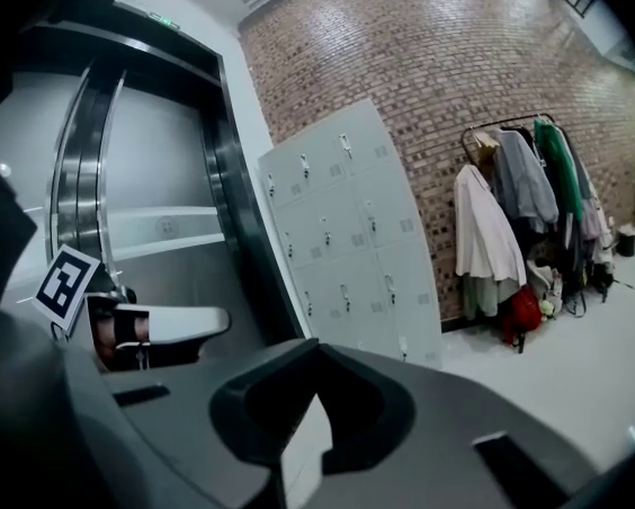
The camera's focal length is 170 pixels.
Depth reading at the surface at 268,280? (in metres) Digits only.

1.071

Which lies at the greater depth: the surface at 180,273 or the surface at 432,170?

surface at 432,170

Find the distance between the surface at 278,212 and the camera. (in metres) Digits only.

1.146

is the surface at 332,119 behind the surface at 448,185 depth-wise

no

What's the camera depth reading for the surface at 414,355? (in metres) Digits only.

0.959

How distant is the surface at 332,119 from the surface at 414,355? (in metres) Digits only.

1.622

